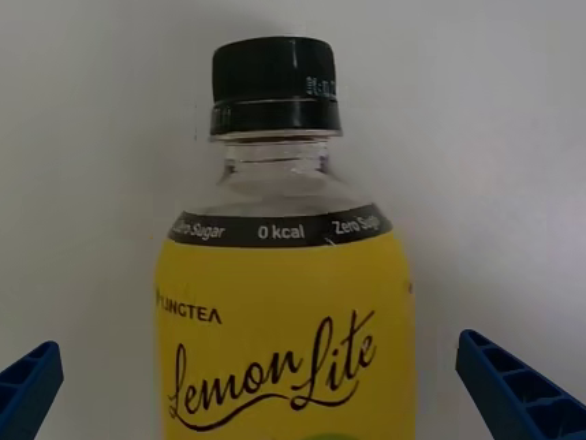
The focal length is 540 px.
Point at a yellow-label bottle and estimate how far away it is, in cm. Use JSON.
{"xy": [283, 401], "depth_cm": 10.7}
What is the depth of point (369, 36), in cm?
16.1
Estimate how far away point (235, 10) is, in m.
0.167
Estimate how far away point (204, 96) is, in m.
0.171
